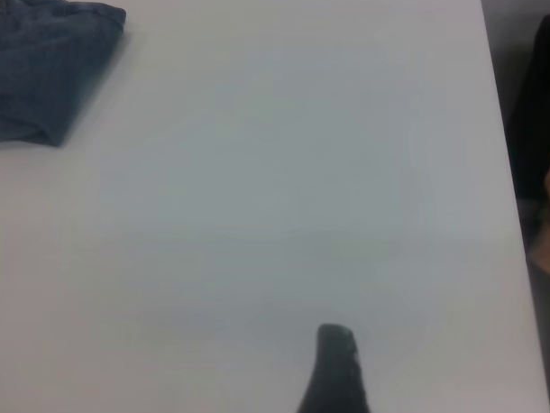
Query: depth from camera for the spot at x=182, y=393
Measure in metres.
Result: 0.384
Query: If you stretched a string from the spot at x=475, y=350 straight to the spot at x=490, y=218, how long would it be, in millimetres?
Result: 119
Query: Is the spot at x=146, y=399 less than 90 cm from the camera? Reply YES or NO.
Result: YES.
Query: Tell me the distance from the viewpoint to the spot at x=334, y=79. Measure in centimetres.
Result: 55.9
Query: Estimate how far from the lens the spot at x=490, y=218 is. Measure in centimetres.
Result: 46.3
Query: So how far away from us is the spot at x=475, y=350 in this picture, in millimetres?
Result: 399
